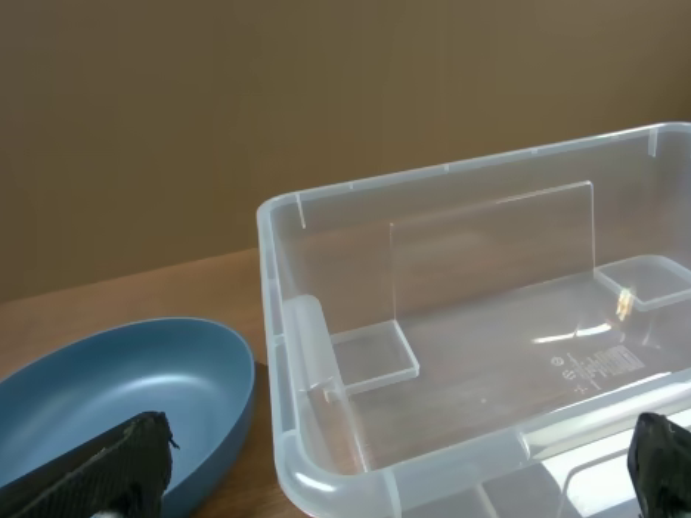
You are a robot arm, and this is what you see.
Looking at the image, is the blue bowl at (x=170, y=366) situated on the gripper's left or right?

Horizontally, the blue bowl at (x=170, y=366) is offset from the gripper to the left.

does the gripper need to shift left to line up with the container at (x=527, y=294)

No

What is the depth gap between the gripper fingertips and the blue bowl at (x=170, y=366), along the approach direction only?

The gripper's remaining advance to be level with the blue bowl at (x=170, y=366) is 0.243m.

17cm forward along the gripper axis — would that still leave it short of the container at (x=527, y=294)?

Yes

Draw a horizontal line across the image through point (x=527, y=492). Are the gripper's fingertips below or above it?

The gripper's fingertips appear above point (x=527, y=492) in the image.

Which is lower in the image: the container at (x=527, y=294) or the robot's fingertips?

In the image, the robot's fingertips appear lower than the container at (x=527, y=294).

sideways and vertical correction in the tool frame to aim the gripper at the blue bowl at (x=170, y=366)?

To line the gripper up with the blue bowl at (x=170, y=366) in its own frame, it should move 0.190m left and 0.173m down.

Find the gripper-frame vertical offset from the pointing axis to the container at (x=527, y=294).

The TCP, moving up or down in the gripper's frame to center on the container at (x=527, y=294), needs to go 0.149m down.

